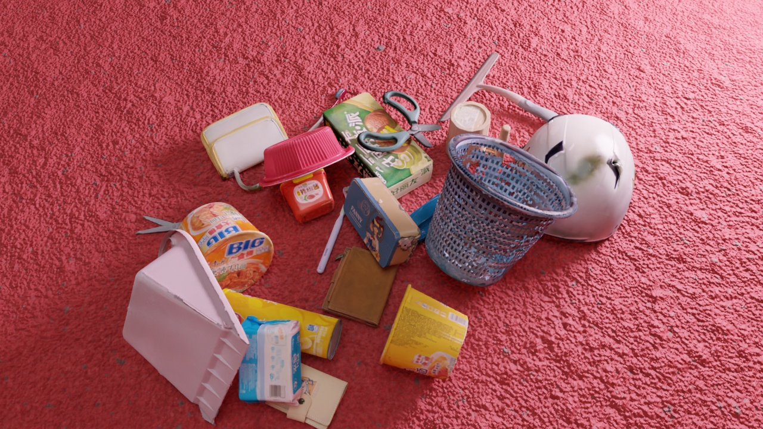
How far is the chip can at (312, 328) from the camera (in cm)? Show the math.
Opposite edges: (225, 296), (341, 327)
Physical span across the line of sight: about 20.4 cm
Span in pixels = sqrt((341 - 225)^2 + (327 - 296)^2) = 120 px
Focal length: about 550 px
Depth = focal length * physical span / span in pixels = 550 * 20.4 / 120 = 93.5 cm
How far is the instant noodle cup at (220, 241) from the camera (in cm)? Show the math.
Opposite edges: (205, 204), (257, 280)
Physical span across the line of sight: about 16.4 cm
Span in pixels = sqrt((257 - 205)^2 + (280 - 204)^2) = 92 px
Depth = focal length * physical span / span in pixels = 550 * 16.4 / 92 = 98.0 cm
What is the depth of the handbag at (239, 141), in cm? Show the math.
Opposite edges: (214, 166), (285, 131)
Physical span across the line of sight: about 16.4 cm
Span in pixels = sqrt((285 - 214)^2 + (166 - 131)^2) = 79 px
Depth = focal length * physical span / span in pixels = 550 * 16.4 / 79 = 114.2 cm
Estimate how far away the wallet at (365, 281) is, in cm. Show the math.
Opposite edges: (368, 251), (345, 317)
Physical span across the line of sight: about 12.6 cm
Span in pixels = sqrt((368 - 345)^2 + (317 - 251)^2) = 70 px
Depth = focal length * physical span / span in pixels = 550 * 12.6 / 70 = 99.0 cm
